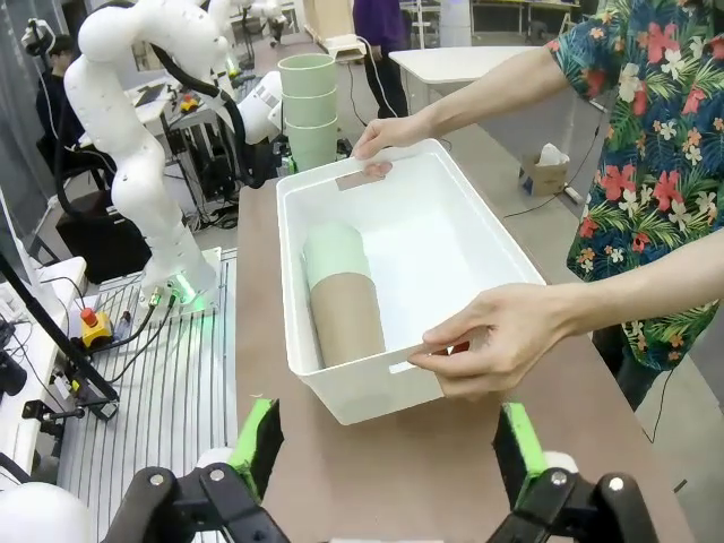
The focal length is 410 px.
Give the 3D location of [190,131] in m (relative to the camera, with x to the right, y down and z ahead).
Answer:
(-1.074, -0.951, 2.242)

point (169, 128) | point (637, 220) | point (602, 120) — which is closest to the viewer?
point (637, 220)

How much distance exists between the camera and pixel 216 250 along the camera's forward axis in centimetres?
112.4

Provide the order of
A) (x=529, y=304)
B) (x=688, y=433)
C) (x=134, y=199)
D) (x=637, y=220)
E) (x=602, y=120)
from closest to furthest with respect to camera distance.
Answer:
1. (x=529, y=304)
2. (x=637, y=220)
3. (x=134, y=199)
4. (x=688, y=433)
5. (x=602, y=120)

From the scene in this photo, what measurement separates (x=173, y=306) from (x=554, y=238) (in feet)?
6.575

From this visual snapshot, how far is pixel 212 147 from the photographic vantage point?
8.213ft

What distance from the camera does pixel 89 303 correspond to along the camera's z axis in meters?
1.028

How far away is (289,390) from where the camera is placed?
62.1 cm

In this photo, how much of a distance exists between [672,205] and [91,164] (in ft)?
10.474

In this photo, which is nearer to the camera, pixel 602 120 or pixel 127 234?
pixel 127 234

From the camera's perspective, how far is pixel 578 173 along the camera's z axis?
2.607 m

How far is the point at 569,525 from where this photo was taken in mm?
82

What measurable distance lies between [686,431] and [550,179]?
169.8 centimetres

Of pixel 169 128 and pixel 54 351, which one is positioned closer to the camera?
pixel 54 351

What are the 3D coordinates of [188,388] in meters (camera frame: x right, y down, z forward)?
(-0.380, 0.227, 0.804)

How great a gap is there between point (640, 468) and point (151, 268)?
111.4 cm

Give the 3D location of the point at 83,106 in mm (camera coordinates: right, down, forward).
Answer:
(-537, -341, 591)

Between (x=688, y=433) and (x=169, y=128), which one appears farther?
(x=169, y=128)

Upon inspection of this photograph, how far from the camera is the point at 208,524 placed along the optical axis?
8.9 centimetres

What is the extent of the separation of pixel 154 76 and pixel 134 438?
3422 millimetres

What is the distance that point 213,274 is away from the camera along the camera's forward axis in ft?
3.343

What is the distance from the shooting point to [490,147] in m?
2.930

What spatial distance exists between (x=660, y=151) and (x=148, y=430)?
1065 mm
